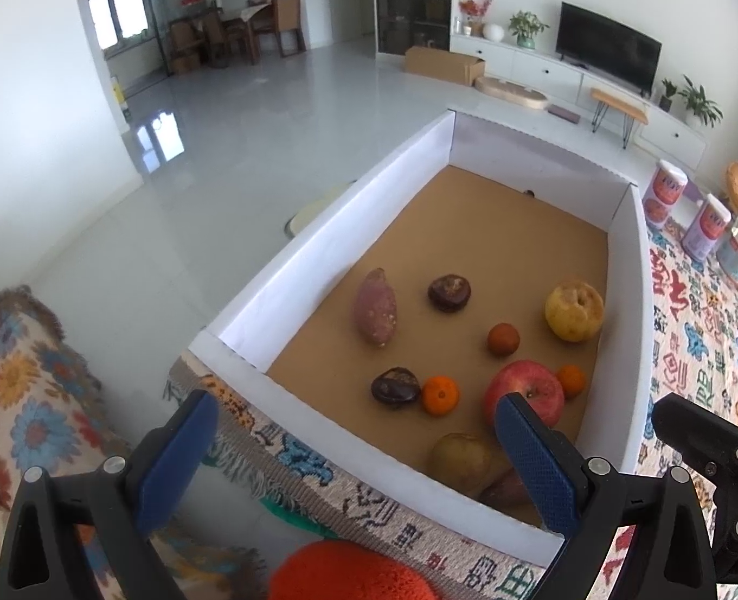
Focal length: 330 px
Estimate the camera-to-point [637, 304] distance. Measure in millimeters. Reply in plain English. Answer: Maybe 237 millimeters.
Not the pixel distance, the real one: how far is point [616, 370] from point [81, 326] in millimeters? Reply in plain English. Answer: Looks like 1539 millimeters.
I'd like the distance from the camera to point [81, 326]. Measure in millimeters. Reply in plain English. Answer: Somewhere near 960 millimeters.
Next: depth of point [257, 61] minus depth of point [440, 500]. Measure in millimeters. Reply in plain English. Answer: Point [257, 61] sits 2886 millimeters further back.
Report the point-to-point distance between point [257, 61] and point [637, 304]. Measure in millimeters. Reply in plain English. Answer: It's about 4243 millimeters.
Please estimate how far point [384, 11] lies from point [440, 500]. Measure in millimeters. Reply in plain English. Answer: 3616 millimeters or so.
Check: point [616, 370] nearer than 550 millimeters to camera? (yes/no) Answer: yes
